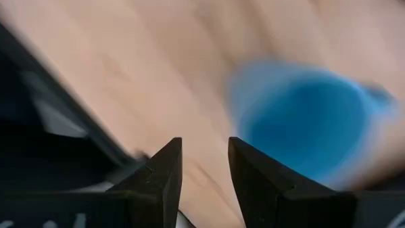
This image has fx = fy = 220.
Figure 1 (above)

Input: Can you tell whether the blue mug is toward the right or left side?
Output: right
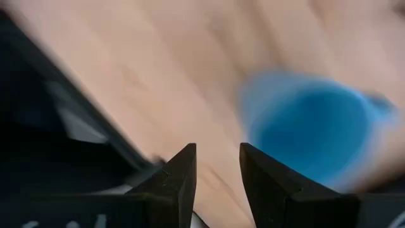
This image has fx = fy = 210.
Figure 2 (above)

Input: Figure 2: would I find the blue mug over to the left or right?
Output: right
